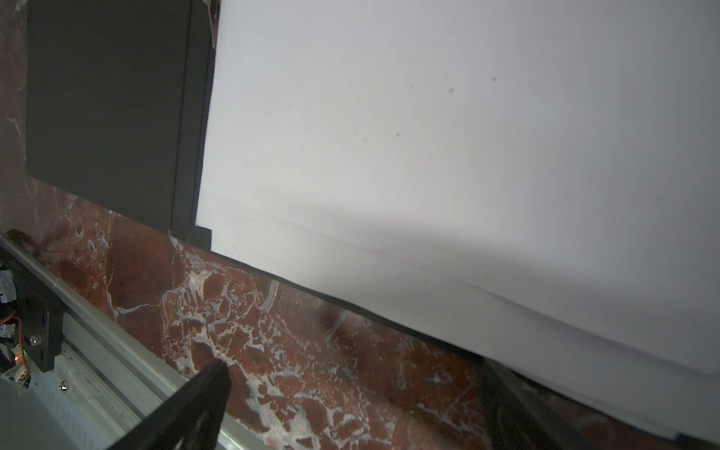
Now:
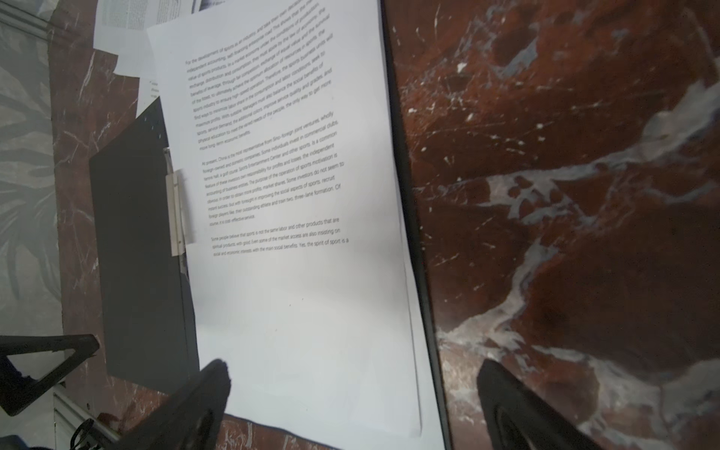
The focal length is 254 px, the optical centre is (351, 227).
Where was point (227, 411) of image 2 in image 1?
[239, 251]
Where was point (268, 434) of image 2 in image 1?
[312, 297]
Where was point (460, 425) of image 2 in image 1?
out of view
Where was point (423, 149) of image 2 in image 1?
out of view
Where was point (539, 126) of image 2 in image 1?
out of view
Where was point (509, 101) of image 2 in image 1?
out of view
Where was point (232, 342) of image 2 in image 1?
[280, 138]
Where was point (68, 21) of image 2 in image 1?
out of view
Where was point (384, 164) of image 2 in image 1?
out of view
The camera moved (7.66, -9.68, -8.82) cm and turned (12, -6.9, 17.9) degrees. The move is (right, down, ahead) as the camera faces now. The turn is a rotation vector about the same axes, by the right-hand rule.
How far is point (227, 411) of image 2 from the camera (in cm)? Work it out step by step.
In image 1: (239, 251)
Lens distortion: small, but non-square pixels can throw off triangulation
Estimated depth ~ 22.6 cm
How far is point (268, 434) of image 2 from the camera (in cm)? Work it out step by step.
In image 1: (312, 297)
Lens distortion: small, but non-square pixels can throw off triangulation
Estimated depth ~ 20.3 cm
